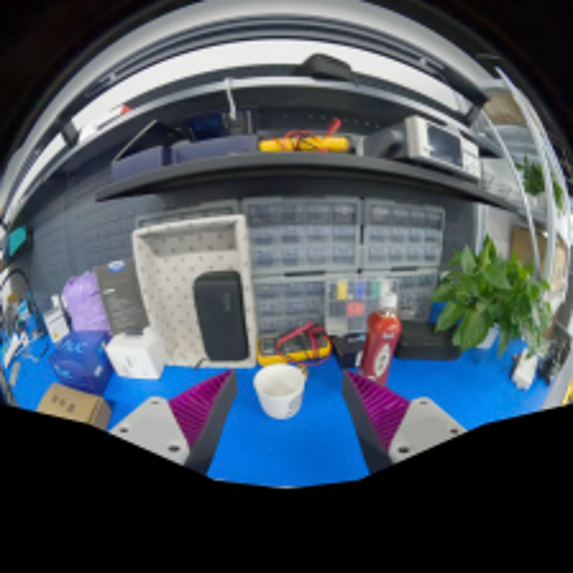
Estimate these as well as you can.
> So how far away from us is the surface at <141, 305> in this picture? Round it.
About 19in.
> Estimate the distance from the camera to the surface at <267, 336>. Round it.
About 23in.
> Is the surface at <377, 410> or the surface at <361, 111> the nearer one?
The surface at <377, 410>.
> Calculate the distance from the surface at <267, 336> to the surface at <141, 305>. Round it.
About 14in.
